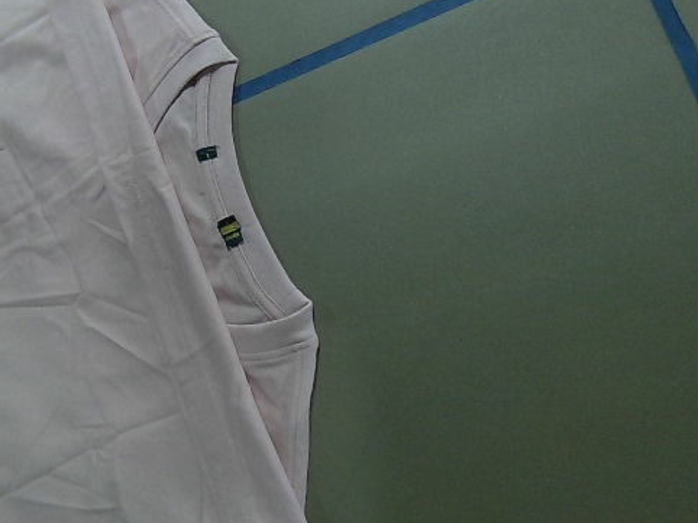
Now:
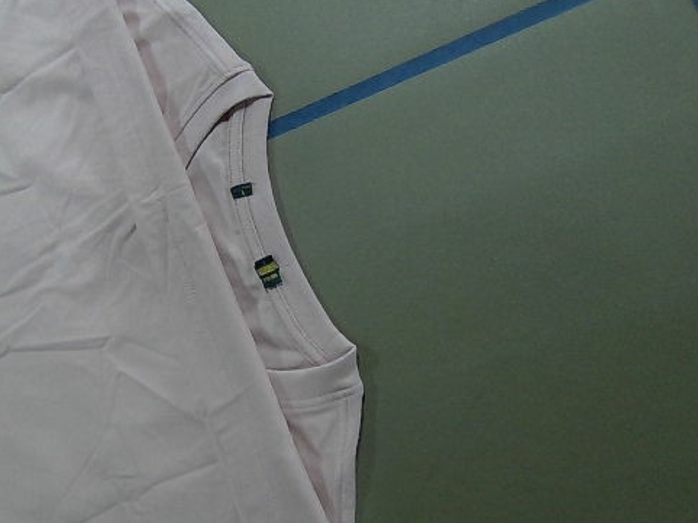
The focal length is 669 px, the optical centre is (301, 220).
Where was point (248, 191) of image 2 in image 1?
[212, 154]
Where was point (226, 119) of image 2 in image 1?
[193, 84]
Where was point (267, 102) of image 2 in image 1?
[232, 67]
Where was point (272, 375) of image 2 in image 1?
[232, 329]
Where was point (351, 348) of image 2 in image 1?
[306, 303]
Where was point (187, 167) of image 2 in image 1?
[155, 130]
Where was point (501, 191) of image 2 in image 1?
[452, 154]
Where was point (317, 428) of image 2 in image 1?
[274, 379]
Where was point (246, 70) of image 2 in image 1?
[213, 36]
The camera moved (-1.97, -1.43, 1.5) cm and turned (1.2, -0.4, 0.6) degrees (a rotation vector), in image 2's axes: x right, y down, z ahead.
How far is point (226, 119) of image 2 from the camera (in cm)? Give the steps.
Same point in image 1: (193, 84)
Lens distortion: small
Corrected for the turn = (193, 84) rotated by (-1.2, 0.4, -0.6) degrees = (197, 100)
Shift in x = 197 − 226 = -29 px
Pixels from centre = 197 − 301 = -104 px
Depth = (focal length × move right − pixels from centre × move ahead) ÷ shift = (669 × (-1.97) − (-104) × 1.5) ÷ (-29) = (-1317.93 − (-156)) ÷ (-29) = -1161.93 ÷ (-29) = 40.1 cm
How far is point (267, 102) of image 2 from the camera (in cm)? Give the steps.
Same point in image 1: (232, 67)
Lens distortion: small
Corrected for the turn = (232, 67) rotated by (-1.2, 0.4, -0.6) degrees = (236, 82)
Shift in x = 236 − 267 = -31 px
Pixels from centre = 236 − 301 = -65 px
Depth = (focal length × move right − pixels from centre × move ahead) ÷ shift = (669 × (-1.97) − (-65) × 1.5) ÷ (-31) = (-1317.93 − (-97.5)) ÷ (-31) = -1220.43 ÷ (-31) = 39.4 cm
